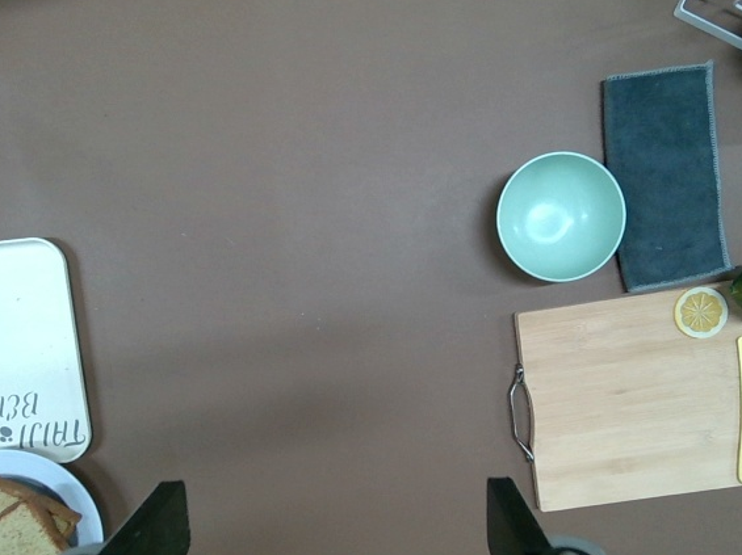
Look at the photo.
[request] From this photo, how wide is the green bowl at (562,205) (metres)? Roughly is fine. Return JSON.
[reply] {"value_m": 0.13}
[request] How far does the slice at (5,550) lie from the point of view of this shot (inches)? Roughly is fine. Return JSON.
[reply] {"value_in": 21}
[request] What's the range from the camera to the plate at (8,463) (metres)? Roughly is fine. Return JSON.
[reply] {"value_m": 0.58}
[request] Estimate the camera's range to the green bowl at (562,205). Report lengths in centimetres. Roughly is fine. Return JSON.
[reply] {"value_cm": 56}
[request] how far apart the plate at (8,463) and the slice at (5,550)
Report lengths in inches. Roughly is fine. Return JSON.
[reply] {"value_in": 4}
